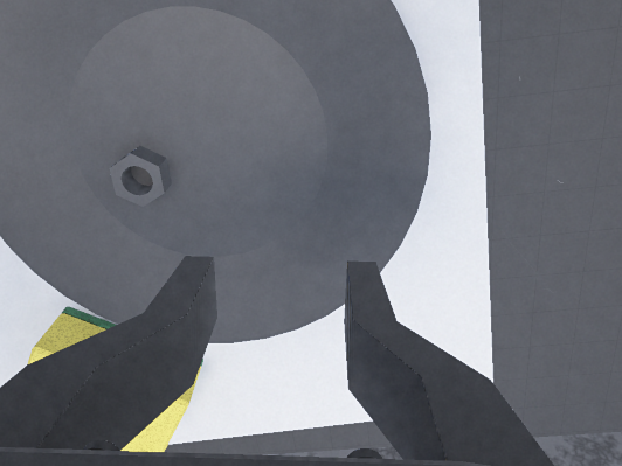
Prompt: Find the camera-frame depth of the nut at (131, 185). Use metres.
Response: Looks like 0.256 m.

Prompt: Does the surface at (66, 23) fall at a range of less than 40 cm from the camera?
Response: yes

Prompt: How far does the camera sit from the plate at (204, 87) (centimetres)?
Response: Maybe 23.8 cm.

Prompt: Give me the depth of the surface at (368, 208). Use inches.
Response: The depth is 10.0 in.

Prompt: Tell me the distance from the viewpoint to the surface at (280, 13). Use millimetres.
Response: Estimated at 217 mm.

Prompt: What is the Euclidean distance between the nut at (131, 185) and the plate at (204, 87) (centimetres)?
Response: 6.6 cm

